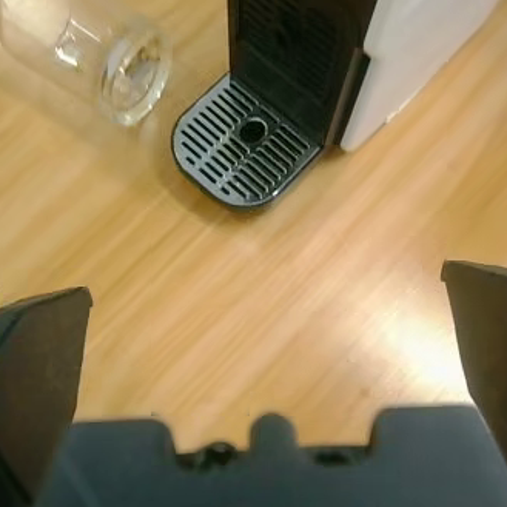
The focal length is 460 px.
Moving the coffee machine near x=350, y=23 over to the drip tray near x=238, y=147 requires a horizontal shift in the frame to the left.
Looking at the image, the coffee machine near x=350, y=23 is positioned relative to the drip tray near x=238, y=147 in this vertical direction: up.
